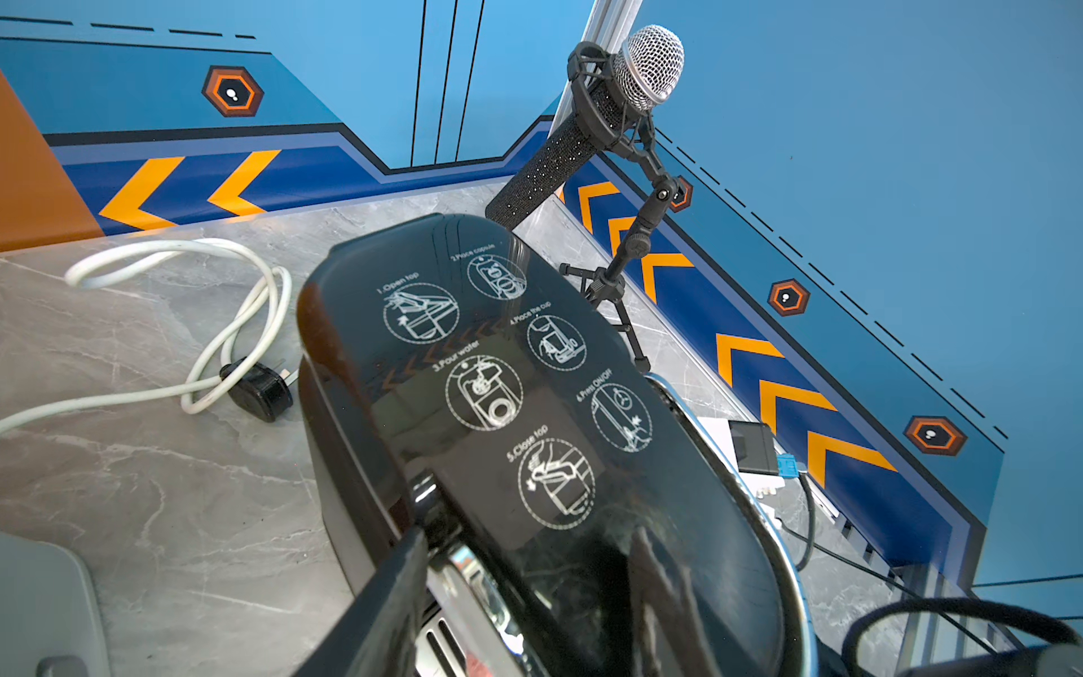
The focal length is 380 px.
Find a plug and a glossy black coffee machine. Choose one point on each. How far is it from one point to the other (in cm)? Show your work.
Plug: pixel (261, 396), depth ≈ 28.0 cm
Glossy black coffee machine: pixel (505, 455), depth ≈ 10.0 cm
Gap across the image ≈ 19.2 cm
Depth gap = 28.0 - 10.0 = 18.0 cm
Total distance = sqrt(gap across the image^2 + depth gap^2) = sqrt(19.2^2 + 18.0^2) = 26.3 cm
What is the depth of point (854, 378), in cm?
45.5
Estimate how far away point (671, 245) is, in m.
0.585
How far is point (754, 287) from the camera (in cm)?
51.2
